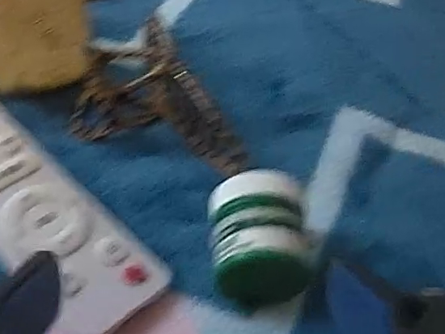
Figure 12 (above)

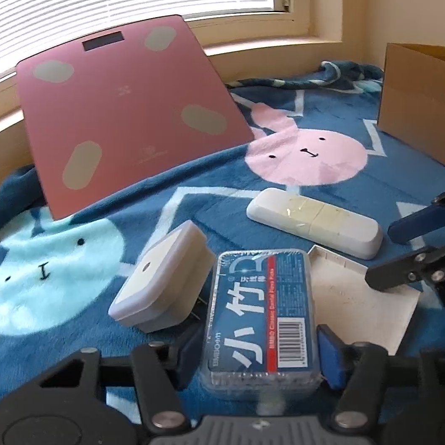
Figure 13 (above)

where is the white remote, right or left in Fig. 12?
Left.
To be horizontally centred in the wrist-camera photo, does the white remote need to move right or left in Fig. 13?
Left.
